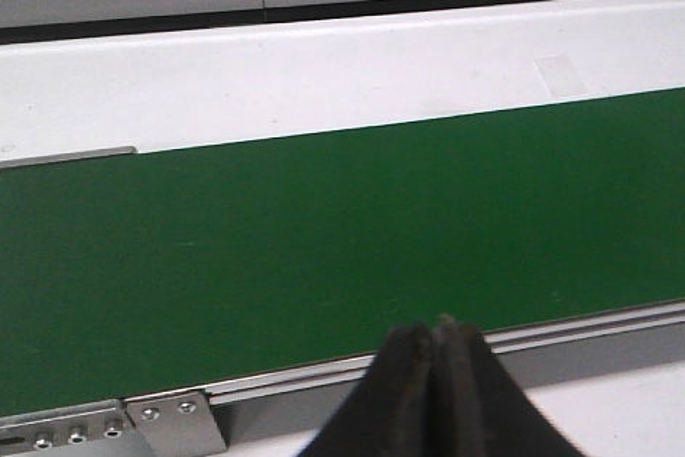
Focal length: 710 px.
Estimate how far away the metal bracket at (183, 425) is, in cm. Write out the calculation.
True size ≈ 3.5 cm
Opposite edges: (139, 432), (216, 421)
Size in pixels = √((216 − 139)² + (432 − 421)²) = 78 px
Depth = focal length × true size ÷ size in pixels = 710 × 3.5 ÷ 78 = 31.9 cm
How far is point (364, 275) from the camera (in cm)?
35.6
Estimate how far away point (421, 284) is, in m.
0.354
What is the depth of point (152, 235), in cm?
36.7
